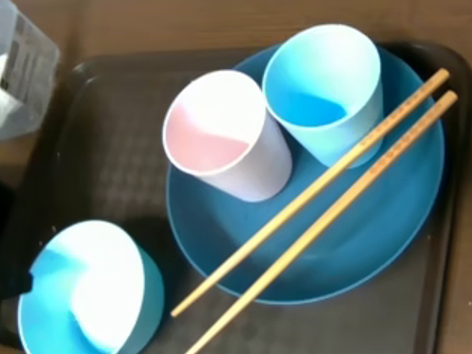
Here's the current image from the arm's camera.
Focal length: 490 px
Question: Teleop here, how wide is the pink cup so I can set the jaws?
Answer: ~9.3 centimetres

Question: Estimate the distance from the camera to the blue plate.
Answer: ~38.5 centimetres

